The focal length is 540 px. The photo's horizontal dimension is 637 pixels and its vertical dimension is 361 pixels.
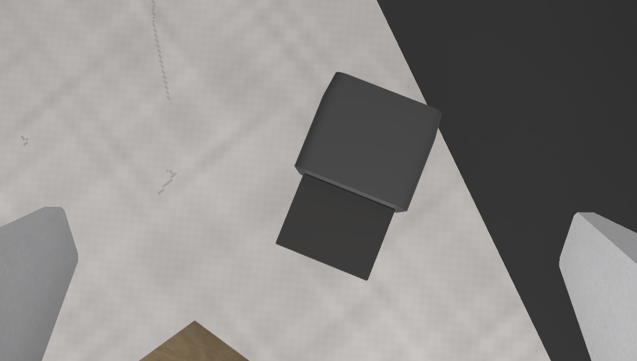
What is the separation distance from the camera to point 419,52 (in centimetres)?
13.9

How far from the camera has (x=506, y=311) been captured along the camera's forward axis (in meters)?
0.135

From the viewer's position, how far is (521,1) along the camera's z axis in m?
0.140

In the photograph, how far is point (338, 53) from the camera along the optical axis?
14.1cm

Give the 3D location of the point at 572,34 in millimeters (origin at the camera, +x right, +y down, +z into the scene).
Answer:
(65, -37, 139)

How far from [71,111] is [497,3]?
11.3 cm

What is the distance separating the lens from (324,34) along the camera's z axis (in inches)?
5.55

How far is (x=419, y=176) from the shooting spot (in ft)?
0.401

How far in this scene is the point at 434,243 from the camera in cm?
13.6

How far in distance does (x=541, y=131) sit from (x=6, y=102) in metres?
0.137

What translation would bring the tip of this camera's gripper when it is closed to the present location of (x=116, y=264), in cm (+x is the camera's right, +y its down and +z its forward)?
(-5.1, 0.9, 1.8)

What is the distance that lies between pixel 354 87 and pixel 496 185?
4.5 cm

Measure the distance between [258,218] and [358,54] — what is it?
0.161 ft

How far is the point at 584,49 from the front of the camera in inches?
5.45

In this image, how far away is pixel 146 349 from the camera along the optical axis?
136mm

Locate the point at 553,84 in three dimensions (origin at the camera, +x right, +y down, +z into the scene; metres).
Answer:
(0.059, -0.024, 0.138)

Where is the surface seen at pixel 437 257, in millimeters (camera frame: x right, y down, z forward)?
(30, 19, 136)

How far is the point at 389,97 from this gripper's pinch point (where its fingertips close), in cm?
3.5

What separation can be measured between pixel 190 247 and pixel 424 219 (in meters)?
0.060

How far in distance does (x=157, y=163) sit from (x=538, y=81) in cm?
9.9
